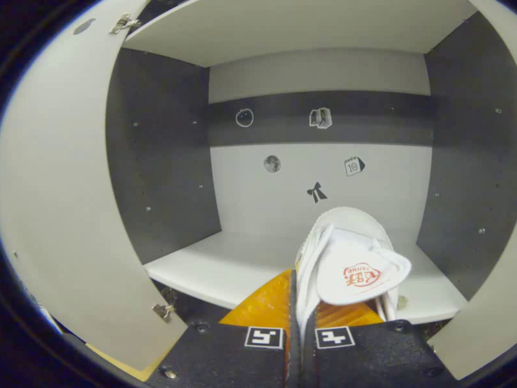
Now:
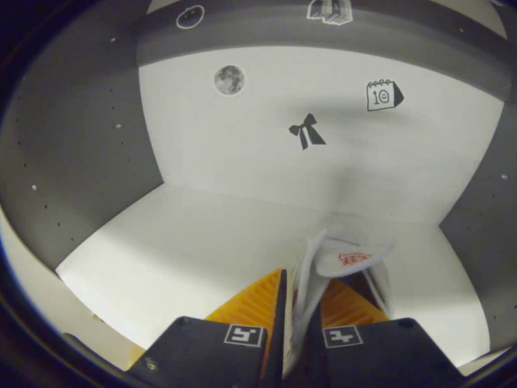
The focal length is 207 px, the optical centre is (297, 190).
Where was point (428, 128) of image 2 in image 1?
[384, 179]
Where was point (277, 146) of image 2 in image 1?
[300, 202]
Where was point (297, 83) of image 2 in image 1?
[308, 165]
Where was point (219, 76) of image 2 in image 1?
[266, 161]
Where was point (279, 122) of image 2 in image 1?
[301, 188]
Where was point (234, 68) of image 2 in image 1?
[275, 157]
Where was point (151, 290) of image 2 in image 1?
[226, 275]
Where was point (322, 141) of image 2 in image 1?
[325, 196]
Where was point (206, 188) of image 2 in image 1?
[254, 231]
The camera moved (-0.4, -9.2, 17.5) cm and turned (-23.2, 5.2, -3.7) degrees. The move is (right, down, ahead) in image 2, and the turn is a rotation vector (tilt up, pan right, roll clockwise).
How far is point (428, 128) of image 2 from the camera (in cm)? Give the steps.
Same point in image 1: (384, 179)
Lens distortion: too large to triangulate
Depth ≈ 19.6 cm
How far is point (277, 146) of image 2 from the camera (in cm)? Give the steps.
Same point in image 1: (300, 202)
Lens distortion: too large to triangulate
Depth ≈ 24.8 cm
